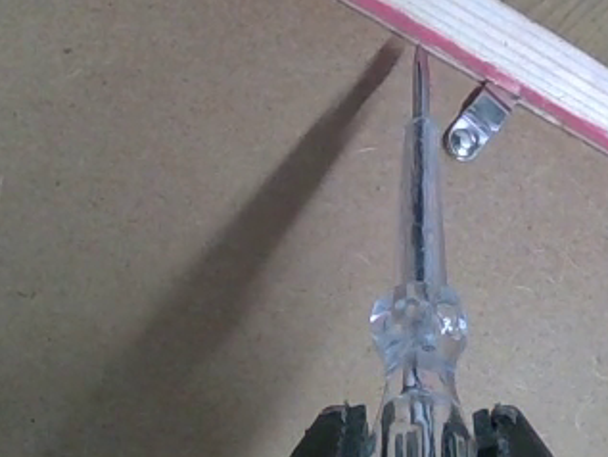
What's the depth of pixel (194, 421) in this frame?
About 14.1 cm.
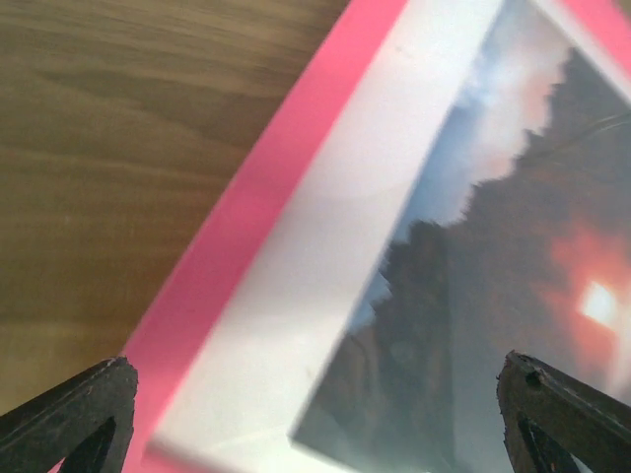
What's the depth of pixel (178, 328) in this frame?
About 13.7 cm.
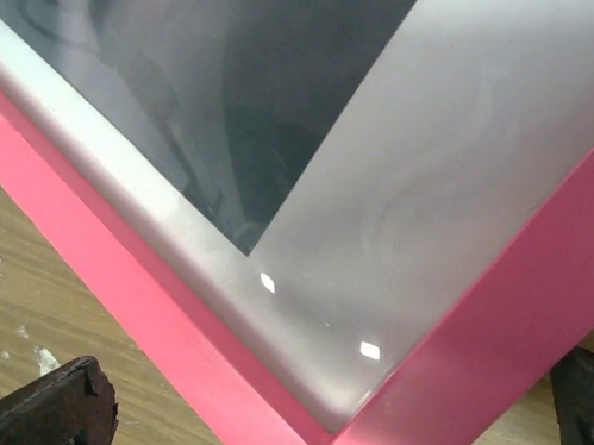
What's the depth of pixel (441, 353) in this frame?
About 8.8 cm.
